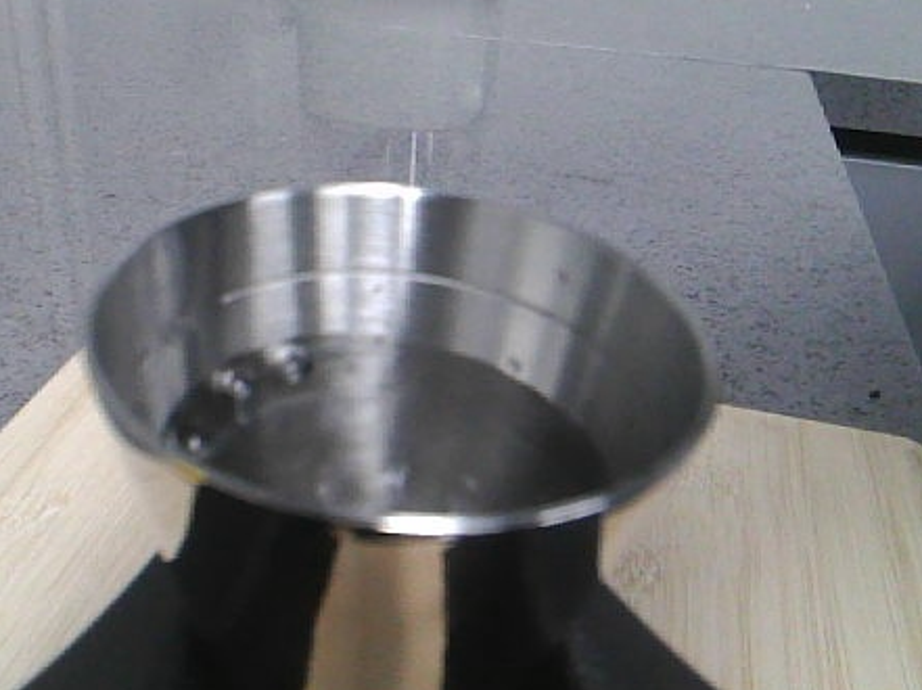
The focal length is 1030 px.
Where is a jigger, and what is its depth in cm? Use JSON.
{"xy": [400, 387], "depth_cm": 9.9}
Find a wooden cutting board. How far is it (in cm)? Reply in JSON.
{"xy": [795, 561], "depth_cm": 28.1}
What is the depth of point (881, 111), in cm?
74.2
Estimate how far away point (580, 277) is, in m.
0.093
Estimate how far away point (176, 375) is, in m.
0.088
